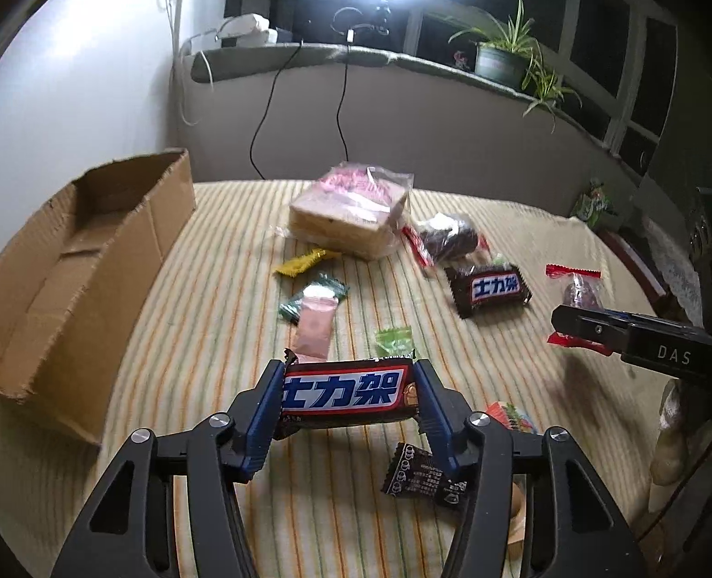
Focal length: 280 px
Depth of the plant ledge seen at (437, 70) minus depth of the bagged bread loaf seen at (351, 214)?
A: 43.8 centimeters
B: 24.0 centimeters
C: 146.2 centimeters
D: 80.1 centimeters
B
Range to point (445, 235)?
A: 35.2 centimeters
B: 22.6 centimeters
B
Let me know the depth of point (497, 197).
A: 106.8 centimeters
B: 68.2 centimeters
B
